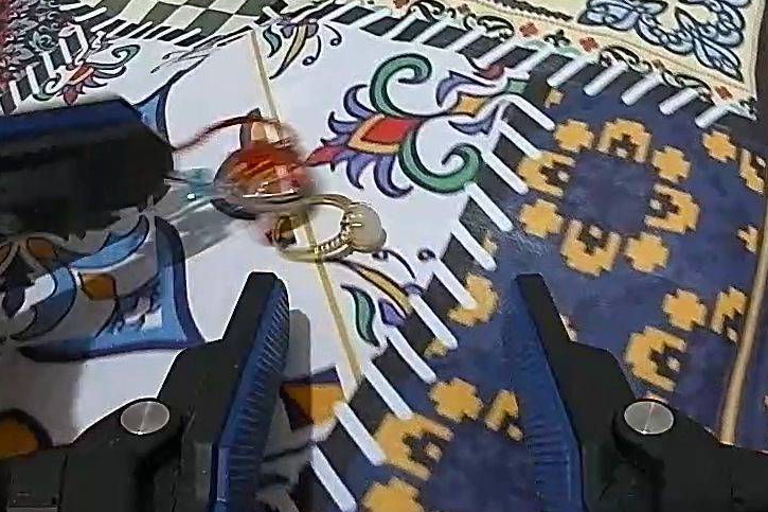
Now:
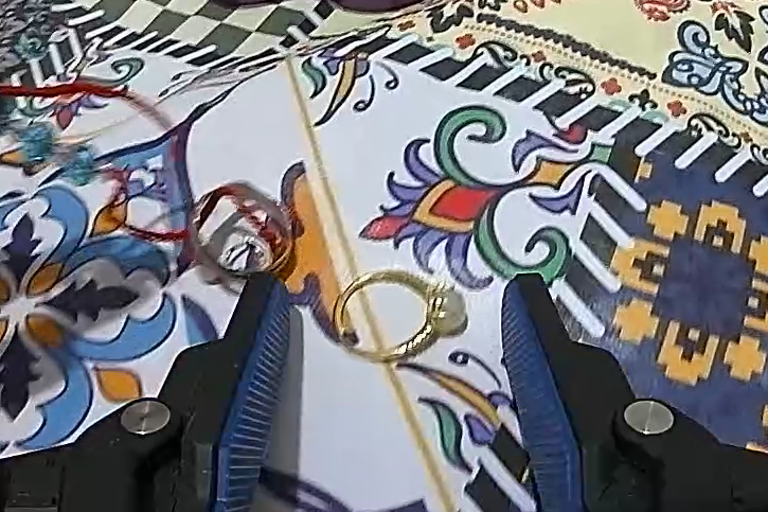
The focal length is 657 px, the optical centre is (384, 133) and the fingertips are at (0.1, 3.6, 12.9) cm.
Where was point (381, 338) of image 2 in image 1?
[315, 240]
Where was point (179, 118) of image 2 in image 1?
[160, 83]
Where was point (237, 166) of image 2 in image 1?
[206, 117]
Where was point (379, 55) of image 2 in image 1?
[327, 19]
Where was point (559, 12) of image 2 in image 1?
out of view
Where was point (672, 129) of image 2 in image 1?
[584, 62]
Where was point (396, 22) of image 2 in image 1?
out of view
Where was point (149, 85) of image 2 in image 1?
[143, 65]
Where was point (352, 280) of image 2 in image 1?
[294, 199]
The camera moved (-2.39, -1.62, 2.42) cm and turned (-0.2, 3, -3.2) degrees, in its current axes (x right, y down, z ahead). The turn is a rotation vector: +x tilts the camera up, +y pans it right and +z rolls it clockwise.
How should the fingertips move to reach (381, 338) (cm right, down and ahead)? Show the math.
In image 1: (315, 240)
Lens distortion: small
With the camera's turn undone = (315, 240) rotated by (0.2, -3, 3.2) degrees = (274, 233)
Disparity in x = 274 - 381 = -107 px
Pixels from centre = 274 - 384 = -110 px
Depth = (focal length * move right - pixels from centre * move ahead) / disparity = (657 * (-2.39) - (-110) * 2.42) / (-107) = (-1570.23 - (-266.2)) / (-107) = -1304.03 / (-107) = 12.2 cm
Right of the camera = (x - centre x) * depth / focal length = (381 - 384) * 12.2 / 657 = -0.1 cm
Down from the camera = (y - centre y) * depth / focal length = (338 - 133) * 12.2 / 657 = 3.8 cm
From the fingertips = (right, down, depth) - fingertips = (-0.1, 3.8, 12.2) - (0.1, 3.6, 12.9) = (-0.2, 0.2, -0.7) cm
Between the fingers? yes
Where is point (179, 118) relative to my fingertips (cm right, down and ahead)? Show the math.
In image 1: (160, 83)
Lens distortion: too large to triangulate
Depth by eye: about 16.1 cm
Right of the camera: about -5.2 cm
Down from the camera: about -0.4 cm
From the fingertips = (right, down, depth) - fingertips = (-5.2, -0.4, 16.1) - (0.1, 3.6, 12.9) = (-5.3, -4.0, 3.2) cm
Between the fingers? no
